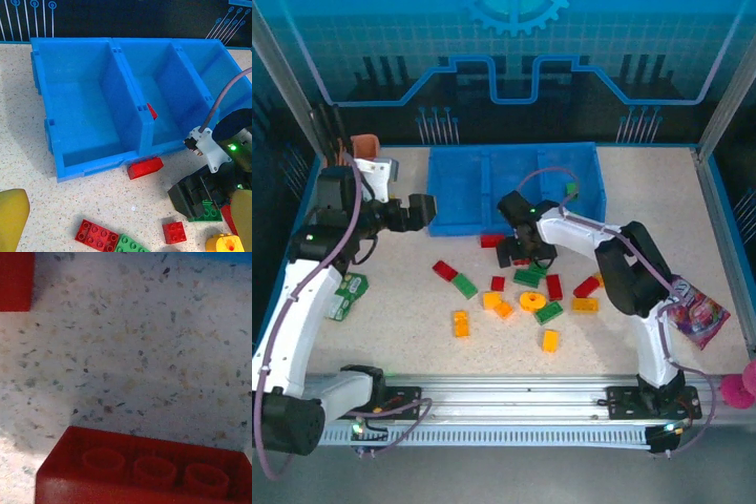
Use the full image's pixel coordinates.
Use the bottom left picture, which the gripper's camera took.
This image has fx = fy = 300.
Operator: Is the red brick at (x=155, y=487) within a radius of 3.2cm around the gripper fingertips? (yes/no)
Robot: Yes.
